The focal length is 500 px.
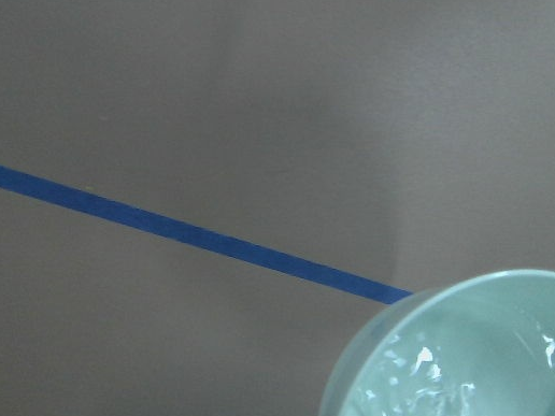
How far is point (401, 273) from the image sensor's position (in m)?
0.27

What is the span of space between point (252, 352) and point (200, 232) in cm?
6.6

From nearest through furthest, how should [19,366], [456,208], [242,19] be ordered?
[19,366]
[242,19]
[456,208]

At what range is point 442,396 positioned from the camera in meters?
0.22

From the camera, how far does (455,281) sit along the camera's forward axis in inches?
10.85

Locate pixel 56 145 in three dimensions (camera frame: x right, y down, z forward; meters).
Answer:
(-0.105, -0.030, 0.239)

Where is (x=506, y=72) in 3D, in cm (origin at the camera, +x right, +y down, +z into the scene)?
(13.3, -7.9, 28.5)

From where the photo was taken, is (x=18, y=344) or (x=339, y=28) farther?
(x=339, y=28)

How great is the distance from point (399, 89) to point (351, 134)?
38 mm

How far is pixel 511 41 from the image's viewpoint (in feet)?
0.94

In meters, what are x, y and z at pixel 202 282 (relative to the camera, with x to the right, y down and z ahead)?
(-0.037, 0.037, 0.250)

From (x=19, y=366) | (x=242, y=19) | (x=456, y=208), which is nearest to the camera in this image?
(x=19, y=366)

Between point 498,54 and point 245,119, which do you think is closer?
point 245,119

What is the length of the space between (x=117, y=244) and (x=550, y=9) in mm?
281

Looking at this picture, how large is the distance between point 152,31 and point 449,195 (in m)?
0.18

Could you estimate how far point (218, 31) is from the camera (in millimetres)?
254

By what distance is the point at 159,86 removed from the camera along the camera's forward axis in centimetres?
24.8

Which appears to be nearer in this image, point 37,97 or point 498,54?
point 37,97

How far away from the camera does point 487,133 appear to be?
0.28m

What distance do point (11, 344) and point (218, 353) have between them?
0.10 m

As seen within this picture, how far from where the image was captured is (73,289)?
239 millimetres

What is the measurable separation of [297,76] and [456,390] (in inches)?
6.65

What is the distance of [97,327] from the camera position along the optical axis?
0.24 m
